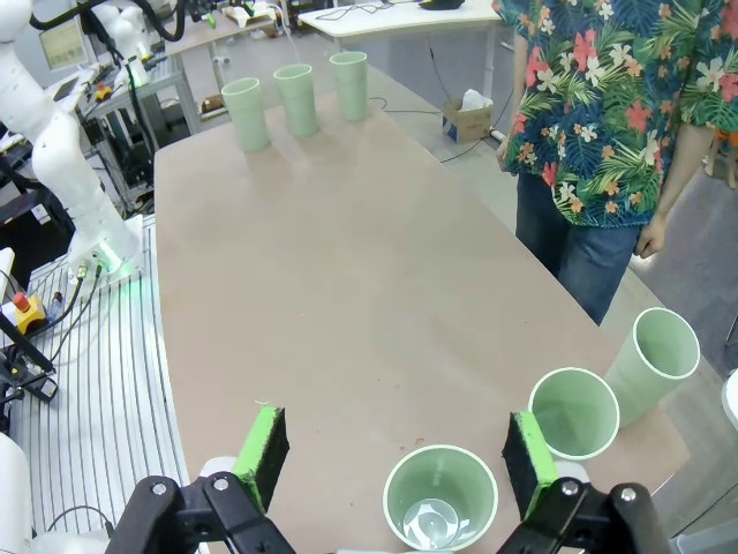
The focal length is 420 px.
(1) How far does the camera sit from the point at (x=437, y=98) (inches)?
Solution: 119.2 in
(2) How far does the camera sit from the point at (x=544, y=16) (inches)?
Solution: 22.5 in
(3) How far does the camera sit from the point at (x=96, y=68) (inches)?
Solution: 89.4 in
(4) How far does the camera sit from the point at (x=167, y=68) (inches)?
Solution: 81.3 in
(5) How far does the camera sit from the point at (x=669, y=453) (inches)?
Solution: 16.2 in
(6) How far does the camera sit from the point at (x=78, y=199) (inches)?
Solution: 29.4 in
